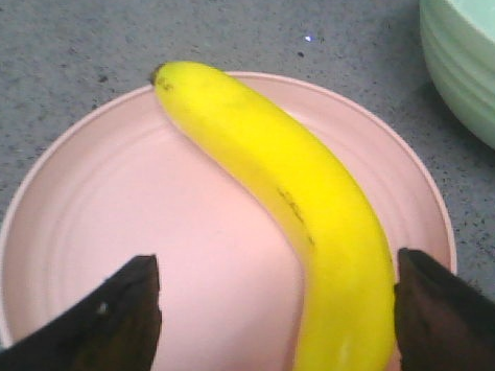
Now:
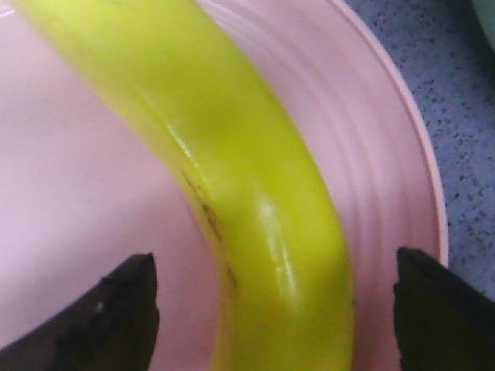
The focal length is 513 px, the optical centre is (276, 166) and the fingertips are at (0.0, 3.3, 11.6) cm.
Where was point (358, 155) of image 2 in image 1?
[388, 198]
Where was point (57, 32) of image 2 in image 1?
[206, 127]
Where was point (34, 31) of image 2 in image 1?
[188, 144]
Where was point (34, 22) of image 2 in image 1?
[192, 129]
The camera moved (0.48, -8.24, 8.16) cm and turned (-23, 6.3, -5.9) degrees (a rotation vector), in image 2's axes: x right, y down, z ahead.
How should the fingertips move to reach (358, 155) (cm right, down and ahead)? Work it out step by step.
Same point in image 1: (388, 198)
Lens distortion: small
Without the rotation = (388, 198) rotated by (23, -6.3, 5.9) degrees = (341, -4)
Disparity in y = -4 - 155 = -159 px
Pixels from centre = -4 - 166 = -170 px
Depth = (focal length × move down - pixels from centre × move ahead) / disparity = (513 × (-8.24) - (-170) × 8.16) / (-159) = (-4227.12 - (-1387.2)) / (-159) = -2839.92 / (-159) = 17.9 cm
Right of the camera = (x - centre x) × depth / focal length = (358 - 276) × 17.9 / 513 = 2.9 cm
Down from the camera = (y - centre y) × depth / focal length = (155 - 166) × 17.9 / 513 = -0.4 cm
From the fingertips = (right, down, depth) - fingertips = (2.9, -0.4, 17.9) - (0.0, 3.3, 11.6) = (2.9, -3.7, 6.3) cm
Between the fingers? no
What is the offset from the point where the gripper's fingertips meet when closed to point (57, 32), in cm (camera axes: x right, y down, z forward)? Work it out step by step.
Same point in image 1: (206, 127)
Lens distortion: small
Without the rotation = (206, 127) rotated by (23, -6.3, 5.9) degrees = (151, -115)
Disparity in y = -115 - 32 = -147 px
Pixels from centre = -115 - 166 = -281 px
Depth = (focal length × move down - pixels from centre × move ahead) / disparity = (513 × (-8.24) - (-281) × 8.16) / (-147) = (-4227.12 - (-2292.96)) / (-147) = -1934.16 / (-147) = 13.2 cm
Right of the camera = (x - centre x) × depth / focal length = (57 - 276) × 13.2 / 513 = -5.6 cm
Down from the camera = (y - centre y) × depth / focal length = (32 - 166) × 13.2 / 513 = -3.4 cm
From the fingertips = (right, down, depth) - fingertips = (-5.6, -3.4, 13.2) - (0.0, 3.3, 11.6) = (-5.6, -6.7, 1.6) cm
Between the fingers? no
